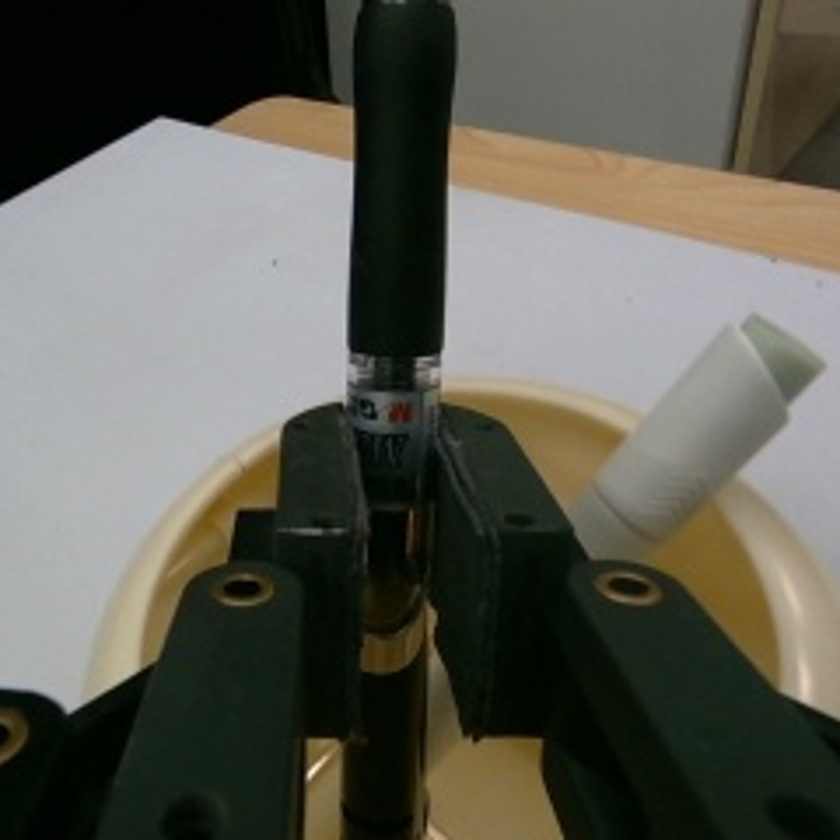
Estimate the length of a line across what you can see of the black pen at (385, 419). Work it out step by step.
Real size ≈ 1.0 cm
Endpoints: (352, 418), (436, 421)
Size in pixels = √((436 − 352)² + (421 − 418)²) = 84 px
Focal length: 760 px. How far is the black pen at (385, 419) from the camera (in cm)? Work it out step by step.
Depth = focal length × real size ÷ size in pixels = 760 × 1.0 ÷ 84 = 9.0 cm
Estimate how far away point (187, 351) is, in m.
0.322
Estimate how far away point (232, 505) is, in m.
0.117
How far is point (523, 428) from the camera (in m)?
0.116
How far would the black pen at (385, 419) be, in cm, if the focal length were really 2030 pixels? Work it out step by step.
Depth = focal length × real size ÷ size in pixels = 2030 × 1.0 ÷ 84 = 24.2 cm
